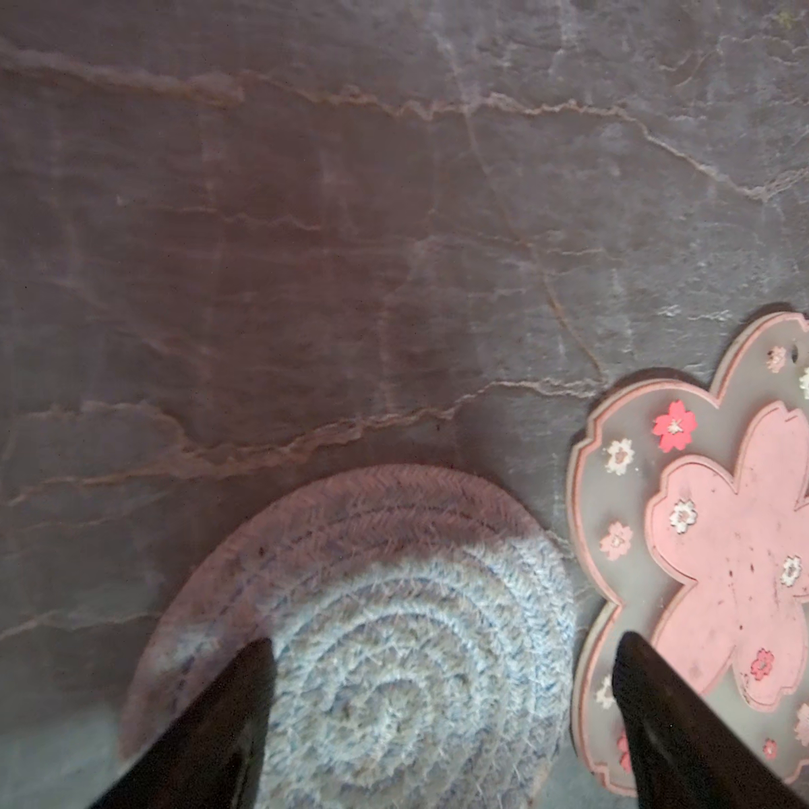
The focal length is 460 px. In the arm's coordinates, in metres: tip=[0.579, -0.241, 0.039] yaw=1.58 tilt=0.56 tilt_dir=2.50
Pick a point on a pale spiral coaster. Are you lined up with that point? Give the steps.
Pale spiral coaster: pixel (398, 574)
Spot straight below the gripper: (424, 625)
Gap right in the image ≈ -0.007 m
Gap up in the image ≈ 0.013 m
Image right, in the arm's axes = (cos(yaw), sin(yaw)) = (cos(1.58), sin(1.58)) = (-0.009, 1.000)
Image up, in the arm's axes = (-sin(yaw), cos(yaw)) = (-1.000, -0.009)
Move = gap right * image right + gap up * image up = -0.007 * (-0.009, 1.000) + 0.013 * (-1.000, -0.009) = (-0.013, -0.007) m
New position = tip + move = (0.579, -0.241) + (-0.013, -0.007) = (0.566, -0.248) m
Length of the move = sqrt((-0.013)^2 + (-0.007)^2) = 0.015 m
Lined up (within 0.02 m)? 0.015 < 0.02, so yes
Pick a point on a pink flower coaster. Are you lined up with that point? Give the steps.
Pink flower coaster: pixel (735, 534)
Spot straight below the gripper: (424, 625)
Gap right in the image ≈ 0.108 m
Gap up in the image ≈ 0.007 m
Image right, in the arm's axes = (cos(yaw), sin(yaw)) = (cos(1.58), sin(1.58)) = (-0.009, 1.000)
Image up, in the arm's axes = (-sin(yaw), cos(yaw)) = (-1.000, -0.009)
Move = gap right * image right + gap up * image up = 0.108 * (-0.009, 1.000) + 0.007 * (-1.000, -0.009) = (-0.008, 0.108) m
New position = tip + move = (0.579, -0.241) + (-0.008, 0.108) = (0.571, -0.133) m
Length of the move = sqrt((-0.008)^2 + 0.108^2) = 0.108 m
Lined up (within 0.02 m)? 0.108 >= 0.02, so no
